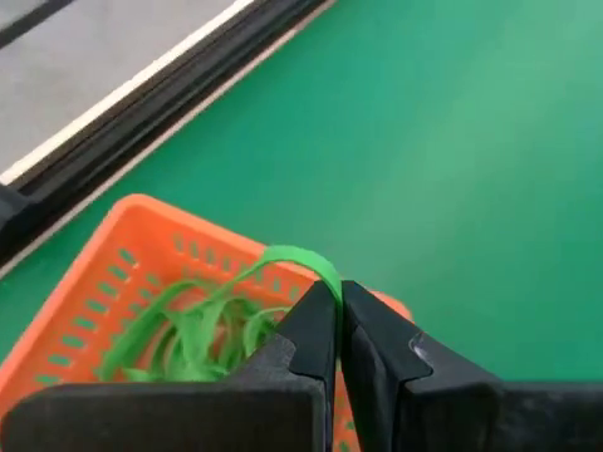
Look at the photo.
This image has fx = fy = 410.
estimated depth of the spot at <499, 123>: 25.2 cm
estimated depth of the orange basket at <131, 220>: 15.3 cm
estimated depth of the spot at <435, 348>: 6.8 cm
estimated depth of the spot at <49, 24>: 140.8 cm
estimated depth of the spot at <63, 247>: 20.5 cm
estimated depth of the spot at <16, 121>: 123.1 cm
